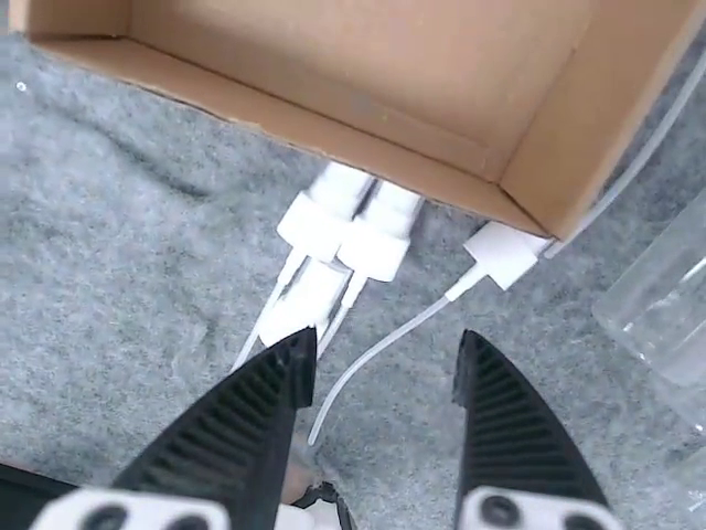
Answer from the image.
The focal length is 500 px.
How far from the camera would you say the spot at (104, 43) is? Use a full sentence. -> The spot at (104, 43) is at a depth of 151 mm.
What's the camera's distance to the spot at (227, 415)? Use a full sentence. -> Looking through the camera, the spot at (227, 415) is about 98 mm away.
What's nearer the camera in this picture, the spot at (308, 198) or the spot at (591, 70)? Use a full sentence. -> Between the spot at (308, 198) and the spot at (591, 70), the lens is nearest to the spot at (591, 70).
